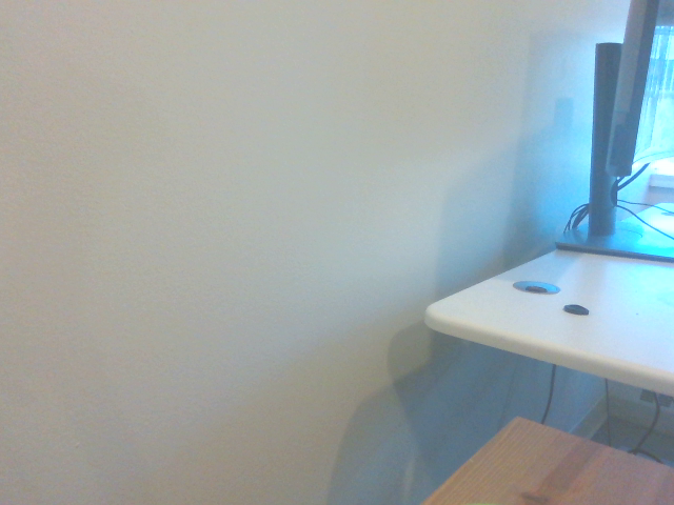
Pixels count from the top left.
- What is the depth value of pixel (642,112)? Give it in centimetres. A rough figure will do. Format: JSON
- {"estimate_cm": 91}
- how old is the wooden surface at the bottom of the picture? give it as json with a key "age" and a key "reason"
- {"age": null, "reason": "can't tell its age from a photo"}
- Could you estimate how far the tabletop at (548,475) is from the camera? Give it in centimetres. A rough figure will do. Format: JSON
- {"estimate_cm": 52}
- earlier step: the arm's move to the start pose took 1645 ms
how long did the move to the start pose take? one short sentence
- it took 1645 ms.
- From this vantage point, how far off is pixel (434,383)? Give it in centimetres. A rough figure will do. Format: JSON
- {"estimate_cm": 109}
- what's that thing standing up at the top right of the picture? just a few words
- a monitor on a stand
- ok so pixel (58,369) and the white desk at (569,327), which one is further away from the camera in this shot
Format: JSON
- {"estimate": "white desk at (569,327)"}
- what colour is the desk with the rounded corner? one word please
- white
